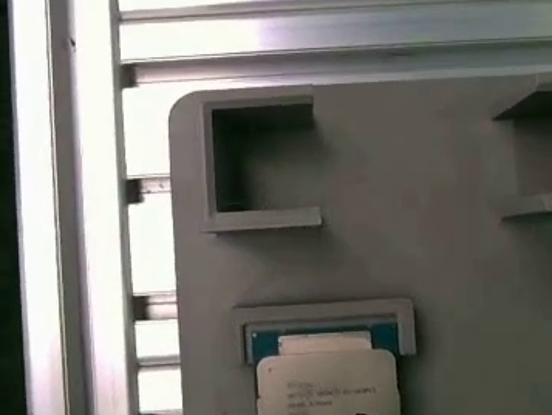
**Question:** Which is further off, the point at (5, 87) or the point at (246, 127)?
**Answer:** point at (5, 87)

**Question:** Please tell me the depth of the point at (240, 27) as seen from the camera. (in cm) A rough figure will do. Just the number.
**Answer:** 22

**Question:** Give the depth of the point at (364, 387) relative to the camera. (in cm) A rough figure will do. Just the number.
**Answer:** 18

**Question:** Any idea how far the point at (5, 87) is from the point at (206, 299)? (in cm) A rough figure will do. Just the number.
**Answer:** 101

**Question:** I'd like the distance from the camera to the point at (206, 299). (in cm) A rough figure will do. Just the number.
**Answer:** 20

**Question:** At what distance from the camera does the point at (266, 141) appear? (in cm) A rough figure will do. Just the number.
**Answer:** 21

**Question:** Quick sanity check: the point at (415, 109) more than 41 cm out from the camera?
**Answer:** no

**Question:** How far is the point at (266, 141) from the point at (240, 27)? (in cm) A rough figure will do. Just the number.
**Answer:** 4

